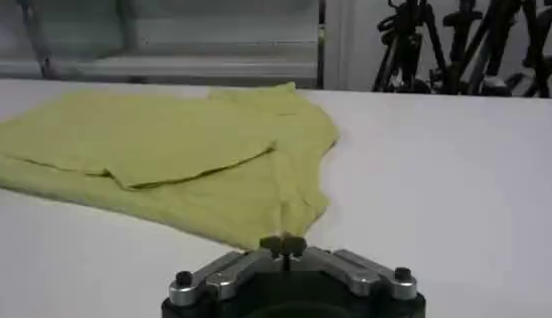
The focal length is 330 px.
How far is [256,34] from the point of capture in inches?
53.93

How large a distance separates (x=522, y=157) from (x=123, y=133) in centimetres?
46.6

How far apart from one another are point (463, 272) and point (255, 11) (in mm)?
1314

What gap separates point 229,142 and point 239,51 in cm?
95.1

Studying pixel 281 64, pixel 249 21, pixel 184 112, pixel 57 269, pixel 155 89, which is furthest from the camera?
pixel 249 21

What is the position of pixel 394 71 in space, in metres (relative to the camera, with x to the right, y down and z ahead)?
(0.363, -0.265, 1.030)

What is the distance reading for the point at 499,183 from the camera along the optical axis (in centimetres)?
29.5

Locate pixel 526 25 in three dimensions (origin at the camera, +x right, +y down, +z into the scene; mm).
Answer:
(796, -423, 1070)

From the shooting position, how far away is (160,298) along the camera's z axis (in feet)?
0.66

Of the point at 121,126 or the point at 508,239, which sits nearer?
the point at 508,239

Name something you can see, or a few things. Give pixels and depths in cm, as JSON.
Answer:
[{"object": "shirt", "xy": [151, 152], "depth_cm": 38.2}]

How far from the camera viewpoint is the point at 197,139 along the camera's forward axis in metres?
0.41

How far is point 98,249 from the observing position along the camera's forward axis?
24.3cm

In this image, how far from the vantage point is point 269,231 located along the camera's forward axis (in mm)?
247

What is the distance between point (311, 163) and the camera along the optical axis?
0.34m

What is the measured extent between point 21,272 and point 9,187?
5.86 inches

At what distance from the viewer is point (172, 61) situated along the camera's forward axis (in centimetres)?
118.5

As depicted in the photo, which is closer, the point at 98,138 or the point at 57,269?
the point at 57,269
